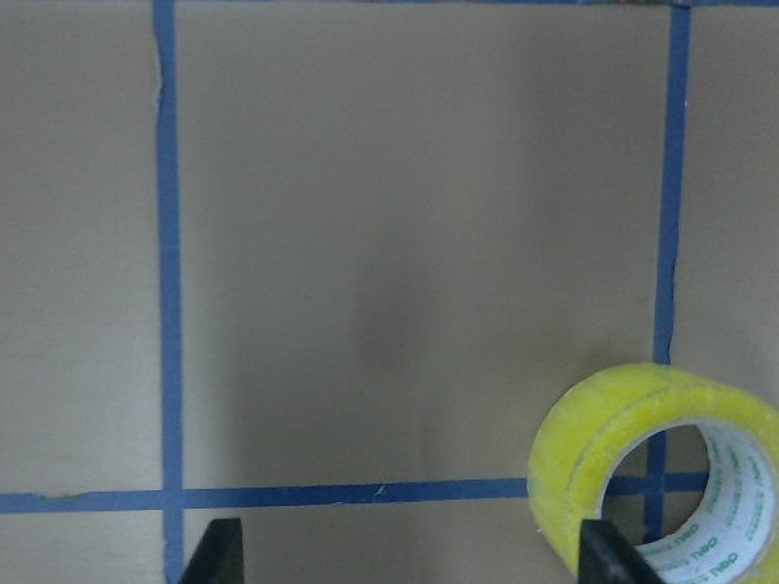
Prompt: In gripper-forward terms, how far away is the yellow tape roll from the tips? I need it in centimetres.
Response: 12.2

Prompt: Is the target, the yellow tape roll, left or right of where the fingers are?
Response: right

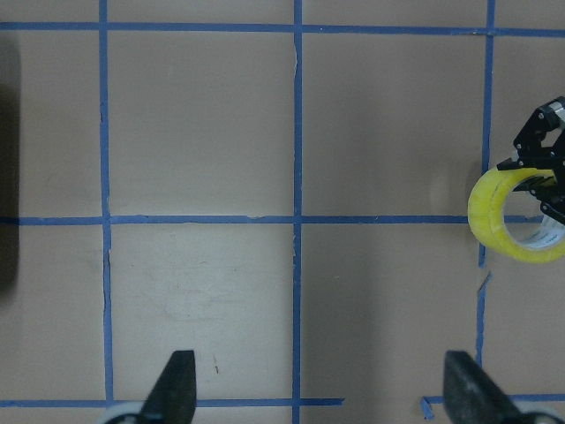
Prompt: In gripper-forward terms, how far away is the yellow tape roll from the tips? I need it in centimetres.
Response: 28.7

Prompt: Is the target, the yellow tape roll, left or right of where the fingers are?
Response: right

